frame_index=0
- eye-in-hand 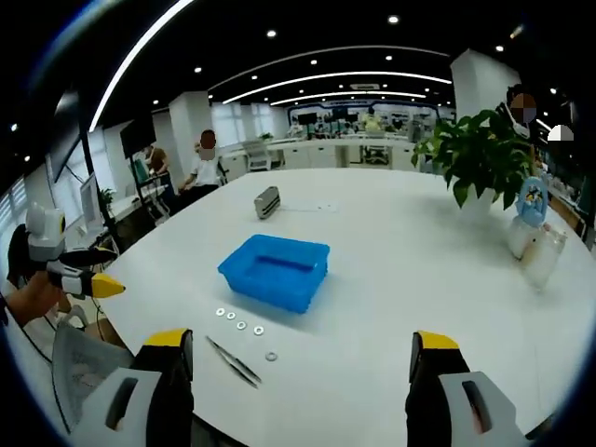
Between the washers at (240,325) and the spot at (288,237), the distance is twenty-nine centimetres.
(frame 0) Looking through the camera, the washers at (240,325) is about thirty centimetres away.
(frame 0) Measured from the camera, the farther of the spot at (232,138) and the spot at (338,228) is the spot at (232,138).
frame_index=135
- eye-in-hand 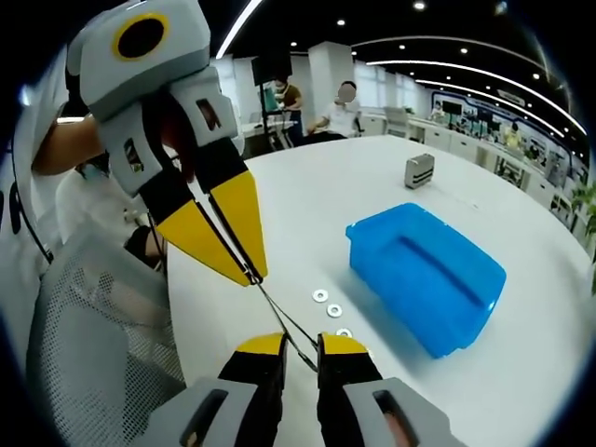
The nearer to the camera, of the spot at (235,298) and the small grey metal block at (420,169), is the spot at (235,298).
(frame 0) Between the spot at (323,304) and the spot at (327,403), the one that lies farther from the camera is the spot at (323,304).
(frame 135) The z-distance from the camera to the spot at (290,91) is two hundred twelve centimetres.
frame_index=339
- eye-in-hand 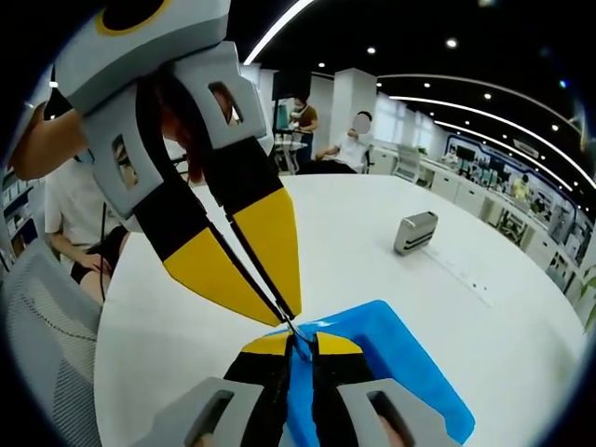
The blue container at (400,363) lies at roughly thirteen centimetres from the camera.
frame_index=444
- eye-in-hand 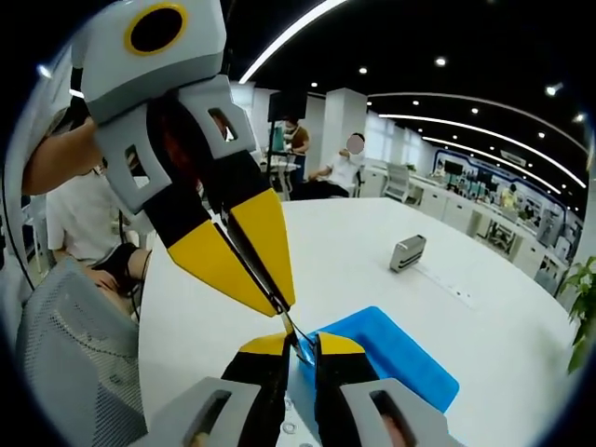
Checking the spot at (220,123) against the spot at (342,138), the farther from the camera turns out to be the spot at (342,138).
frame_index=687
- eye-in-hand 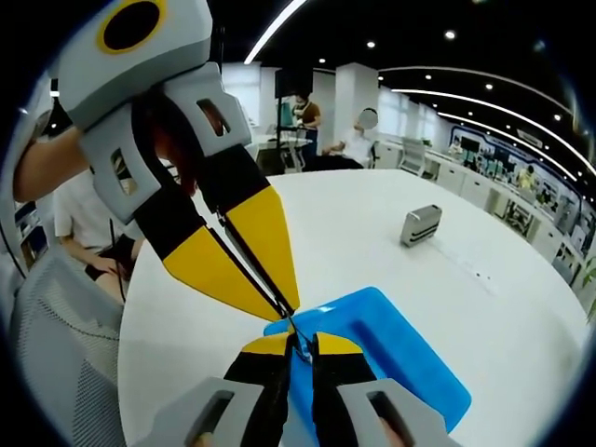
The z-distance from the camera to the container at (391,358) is seventeen centimetres.
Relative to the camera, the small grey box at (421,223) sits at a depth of thirty-three centimetres.
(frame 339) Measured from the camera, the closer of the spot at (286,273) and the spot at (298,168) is the spot at (286,273).
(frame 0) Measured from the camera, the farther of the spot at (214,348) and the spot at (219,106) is the spot at (219,106).
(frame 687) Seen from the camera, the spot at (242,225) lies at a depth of seven centimetres.
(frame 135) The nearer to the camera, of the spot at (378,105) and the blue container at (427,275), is the blue container at (427,275).
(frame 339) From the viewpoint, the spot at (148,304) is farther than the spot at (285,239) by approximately twelve centimetres.
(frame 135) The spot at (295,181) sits forty-eight centimetres from the camera.
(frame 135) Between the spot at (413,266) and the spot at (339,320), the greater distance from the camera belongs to the spot at (413,266).
